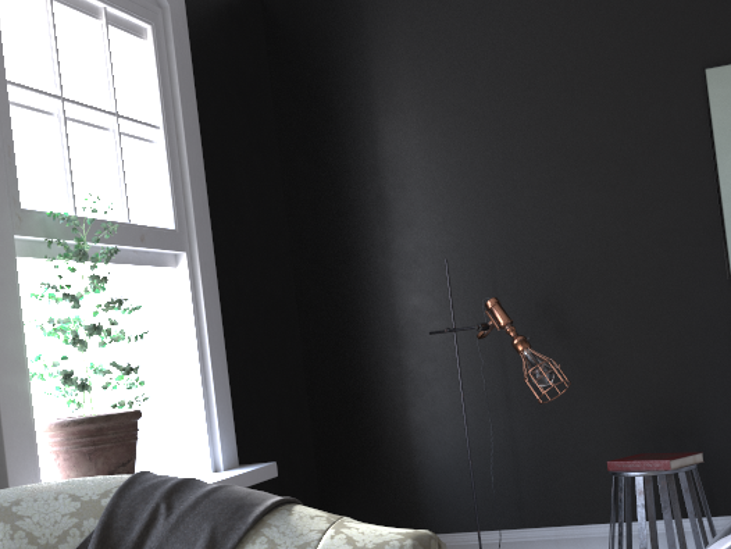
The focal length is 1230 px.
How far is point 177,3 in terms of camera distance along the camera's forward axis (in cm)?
567

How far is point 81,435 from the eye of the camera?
13.7 ft

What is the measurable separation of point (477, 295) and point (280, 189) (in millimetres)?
1281

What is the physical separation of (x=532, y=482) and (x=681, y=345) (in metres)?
1.06

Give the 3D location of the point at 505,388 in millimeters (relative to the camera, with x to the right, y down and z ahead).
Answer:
(750, 616, 6672)

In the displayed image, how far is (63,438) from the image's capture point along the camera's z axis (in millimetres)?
4201

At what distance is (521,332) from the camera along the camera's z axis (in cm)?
666

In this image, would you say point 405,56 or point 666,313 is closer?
point 666,313

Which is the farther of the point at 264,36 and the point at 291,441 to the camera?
the point at 264,36

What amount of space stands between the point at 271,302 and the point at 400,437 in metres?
1.04

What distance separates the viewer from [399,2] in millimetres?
6907

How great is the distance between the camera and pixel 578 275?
6573 millimetres

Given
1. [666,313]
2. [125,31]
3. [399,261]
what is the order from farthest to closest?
[399,261] > [666,313] > [125,31]

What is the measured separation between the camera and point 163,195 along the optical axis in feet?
17.6

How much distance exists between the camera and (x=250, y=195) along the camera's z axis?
659 centimetres

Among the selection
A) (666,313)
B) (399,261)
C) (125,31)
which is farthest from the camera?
(399,261)

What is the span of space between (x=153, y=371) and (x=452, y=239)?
1.98 meters

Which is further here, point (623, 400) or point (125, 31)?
point (623, 400)

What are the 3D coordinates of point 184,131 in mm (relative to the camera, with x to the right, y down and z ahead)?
(-817, -644, 5548)

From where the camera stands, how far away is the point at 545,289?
6622mm

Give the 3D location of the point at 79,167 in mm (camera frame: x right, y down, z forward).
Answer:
(-1098, -412, 4708)

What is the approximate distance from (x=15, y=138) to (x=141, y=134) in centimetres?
99

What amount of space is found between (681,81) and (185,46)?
8.38ft
